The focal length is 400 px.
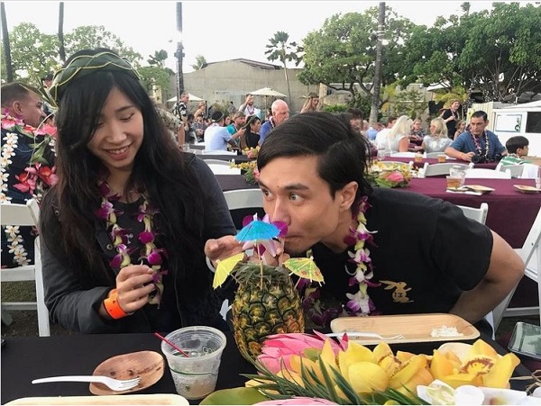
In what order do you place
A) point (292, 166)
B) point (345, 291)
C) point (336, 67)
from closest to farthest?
point (292, 166)
point (345, 291)
point (336, 67)

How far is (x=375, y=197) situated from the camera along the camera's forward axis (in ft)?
5.42

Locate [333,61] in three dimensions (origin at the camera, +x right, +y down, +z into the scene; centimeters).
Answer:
(465, -1050, 2998)

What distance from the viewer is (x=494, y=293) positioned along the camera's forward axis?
1.62m

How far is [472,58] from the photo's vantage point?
21.3m

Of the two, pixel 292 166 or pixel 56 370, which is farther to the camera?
pixel 292 166

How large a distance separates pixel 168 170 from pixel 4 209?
1.26m

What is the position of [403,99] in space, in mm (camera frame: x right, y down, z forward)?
(9836, -7669, 29906)

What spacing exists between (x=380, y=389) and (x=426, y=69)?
26.1 meters

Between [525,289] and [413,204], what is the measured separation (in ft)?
8.31

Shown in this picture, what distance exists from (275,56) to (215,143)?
4354 cm

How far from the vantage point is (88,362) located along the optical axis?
41.8 inches

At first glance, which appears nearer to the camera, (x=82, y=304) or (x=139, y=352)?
(x=139, y=352)

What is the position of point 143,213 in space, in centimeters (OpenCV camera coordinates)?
(-53, 5, 170)

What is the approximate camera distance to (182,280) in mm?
1727

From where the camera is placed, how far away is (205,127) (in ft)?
52.6

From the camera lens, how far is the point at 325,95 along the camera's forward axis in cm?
3456

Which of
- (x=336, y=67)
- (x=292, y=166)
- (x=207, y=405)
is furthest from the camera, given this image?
(x=336, y=67)

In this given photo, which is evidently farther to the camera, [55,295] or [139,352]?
[55,295]

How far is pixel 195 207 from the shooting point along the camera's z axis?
1738 mm

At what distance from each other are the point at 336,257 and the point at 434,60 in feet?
82.1

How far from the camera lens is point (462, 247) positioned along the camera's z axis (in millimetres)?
1518

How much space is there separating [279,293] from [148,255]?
0.85 metres
